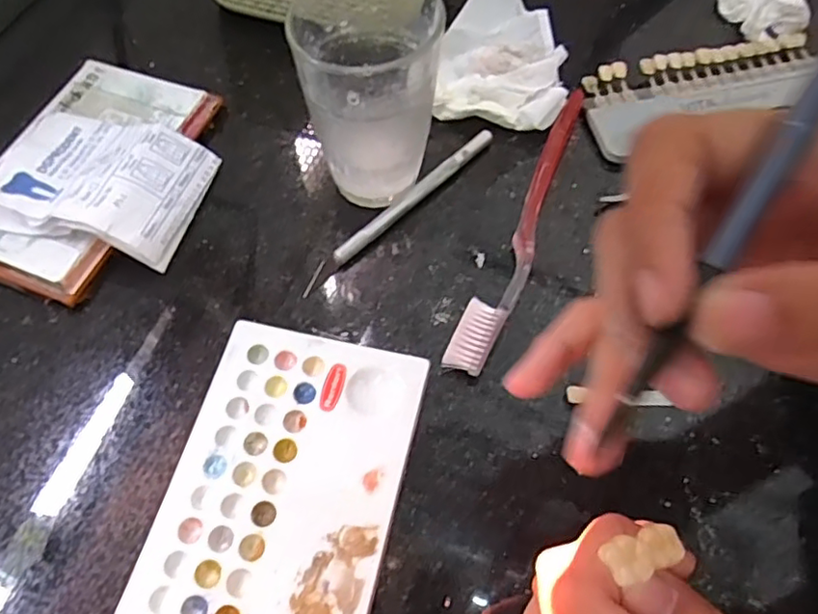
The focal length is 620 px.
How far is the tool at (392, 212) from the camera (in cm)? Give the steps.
Edge pixels: (308, 285), (491, 134)
Physical size across the view: about 12.6 cm
Size in pixels = sqrt((491 - 308)^2 + (285 - 134)^2) = 237 px
Depth = focal length * physical size / size in pixels = 620 * 12.6 / 237 = 33.0 cm
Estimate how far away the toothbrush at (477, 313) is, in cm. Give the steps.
Edge pixels: (584, 98), (454, 369)
Physical size across the view: about 15.5 cm
Size in pixels = sqrt((584 - 454)^2 + (369 - 98)^2) = 301 px
Depth = focal length * physical size / size in pixels = 620 * 15.5 / 301 = 31.9 cm
